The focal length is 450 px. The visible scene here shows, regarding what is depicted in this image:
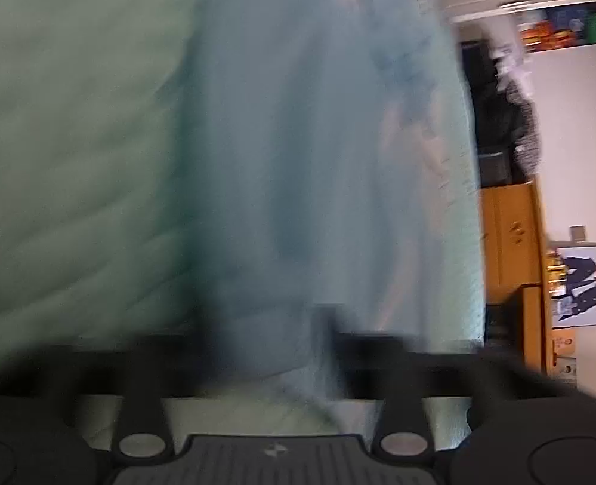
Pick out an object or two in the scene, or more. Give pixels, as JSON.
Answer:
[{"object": "hem", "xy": [269, 335]}]

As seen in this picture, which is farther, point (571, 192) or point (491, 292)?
point (571, 192)

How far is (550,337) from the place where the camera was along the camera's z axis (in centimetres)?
150.9

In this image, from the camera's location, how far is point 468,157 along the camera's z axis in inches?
37.24

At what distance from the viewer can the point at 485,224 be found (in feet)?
5.525

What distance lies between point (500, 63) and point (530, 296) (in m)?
1.248

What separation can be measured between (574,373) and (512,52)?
5.460 feet

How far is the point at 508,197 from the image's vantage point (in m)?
1.667

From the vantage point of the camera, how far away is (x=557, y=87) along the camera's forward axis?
7.342 feet

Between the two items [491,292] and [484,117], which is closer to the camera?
[491,292]

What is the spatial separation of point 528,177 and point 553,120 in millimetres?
591

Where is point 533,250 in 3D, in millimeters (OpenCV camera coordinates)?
(914, 45, 1557)

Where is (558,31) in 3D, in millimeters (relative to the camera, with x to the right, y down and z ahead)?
(1778, -1361, 2366)

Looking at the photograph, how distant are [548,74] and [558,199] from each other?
0.848 meters

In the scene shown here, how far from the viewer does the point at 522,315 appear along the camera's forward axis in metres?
1.507

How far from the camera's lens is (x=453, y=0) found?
8.383 ft

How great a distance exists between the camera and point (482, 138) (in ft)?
6.129
